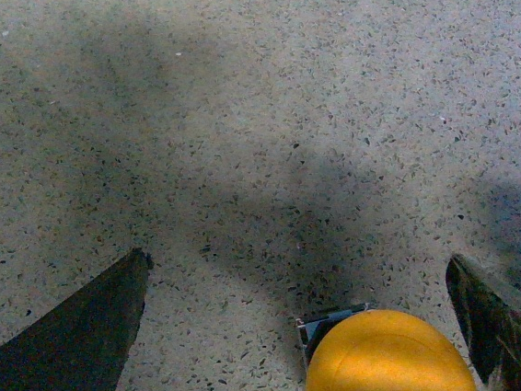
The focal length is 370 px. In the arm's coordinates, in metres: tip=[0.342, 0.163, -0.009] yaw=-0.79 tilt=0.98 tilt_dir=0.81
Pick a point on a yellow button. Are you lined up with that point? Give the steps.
Yellow button: pixel (389, 356)
Going straight down, the gripper lands at: (282, 298)
Offset right in the image: about 0.020 m
Offset up in the image: about -0.024 m
Image right, in the arm's axes = (cos(yaw), sin(yaw)) = (cos(-0.79), sin(-0.79)) = (0.704, -0.710)
Image up, in the arm's axes = (-sin(yaw), cos(yaw)) = (0.710, 0.704)
Move = offset right * image right + offset up * image up = 0.020 * (0.704, -0.710) + (-0.024) * (0.710, 0.704) = (-0.003, -0.031) m
Goal = tip + move = (0.342, 0.163) + (-0.003, -0.031) = (0.339, 0.132) m
Distance to move = sqrt((-0.003)^2 + (-0.031)^2) = 0.031 m
Lined up (within 0.02 m)? 0.031 >= 0.02, so no
